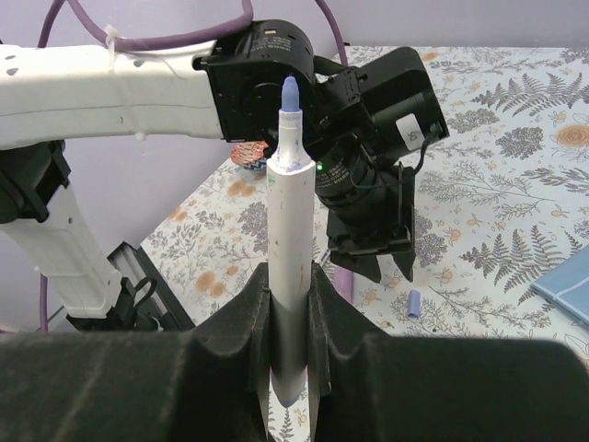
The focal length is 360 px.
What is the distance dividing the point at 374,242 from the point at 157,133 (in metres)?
0.206

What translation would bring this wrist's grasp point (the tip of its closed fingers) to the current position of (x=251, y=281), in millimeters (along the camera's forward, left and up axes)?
(-30, 13, 1)

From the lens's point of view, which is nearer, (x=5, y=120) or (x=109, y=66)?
(x=109, y=66)

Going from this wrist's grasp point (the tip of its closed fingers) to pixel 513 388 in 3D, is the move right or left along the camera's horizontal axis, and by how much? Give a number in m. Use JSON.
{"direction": "right", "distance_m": 0.020}

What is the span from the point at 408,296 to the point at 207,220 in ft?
1.439

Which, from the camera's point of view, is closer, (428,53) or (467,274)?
(467,274)

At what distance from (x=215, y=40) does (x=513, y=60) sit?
571mm

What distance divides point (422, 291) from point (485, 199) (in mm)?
150

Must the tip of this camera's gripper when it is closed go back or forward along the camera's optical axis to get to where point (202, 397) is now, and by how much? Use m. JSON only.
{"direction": "back", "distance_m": 0.105}

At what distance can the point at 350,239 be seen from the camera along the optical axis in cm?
35.2

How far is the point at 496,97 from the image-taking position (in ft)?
1.846

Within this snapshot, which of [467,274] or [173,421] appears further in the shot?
[467,274]

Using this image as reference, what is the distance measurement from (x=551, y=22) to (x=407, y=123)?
1.675ft

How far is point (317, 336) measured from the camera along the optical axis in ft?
0.254

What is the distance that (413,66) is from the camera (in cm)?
23.0

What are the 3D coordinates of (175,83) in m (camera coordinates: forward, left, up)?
(0.228, 0.076, 0.090)

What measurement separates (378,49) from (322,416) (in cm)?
90.6

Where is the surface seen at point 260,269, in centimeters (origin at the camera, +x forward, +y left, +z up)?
(13.3, 1.2, -1.6)

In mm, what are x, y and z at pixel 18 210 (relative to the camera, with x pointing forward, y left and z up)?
(305, 235, 12)

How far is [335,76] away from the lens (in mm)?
272

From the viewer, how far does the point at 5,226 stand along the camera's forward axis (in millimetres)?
343

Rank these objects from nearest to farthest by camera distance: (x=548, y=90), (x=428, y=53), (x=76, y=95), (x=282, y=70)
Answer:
1. (x=282, y=70)
2. (x=76, y=95)
3. (x=548, y=90)
4. (x=428, y=53)

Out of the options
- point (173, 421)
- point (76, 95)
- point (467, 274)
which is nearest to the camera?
point (173, 421)

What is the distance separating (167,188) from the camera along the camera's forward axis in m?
0.827

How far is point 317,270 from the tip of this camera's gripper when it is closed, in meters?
0.020

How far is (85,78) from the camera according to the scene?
232 millimetres

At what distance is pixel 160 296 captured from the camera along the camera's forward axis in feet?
2.128
